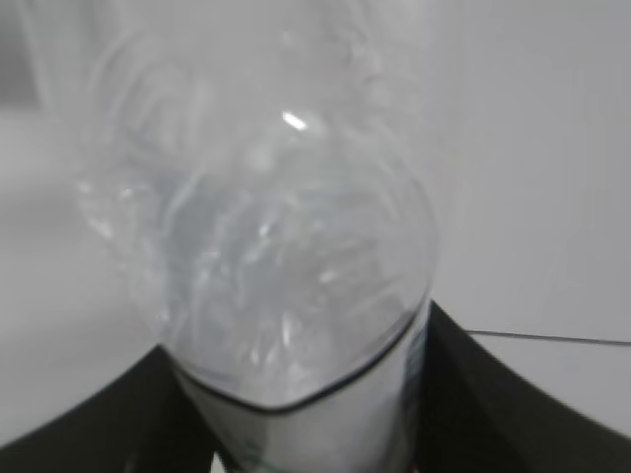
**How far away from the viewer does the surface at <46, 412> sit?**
8.3 in

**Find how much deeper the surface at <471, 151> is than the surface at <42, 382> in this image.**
4.2 in

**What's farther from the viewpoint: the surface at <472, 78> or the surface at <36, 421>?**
the surface at <472, 78>

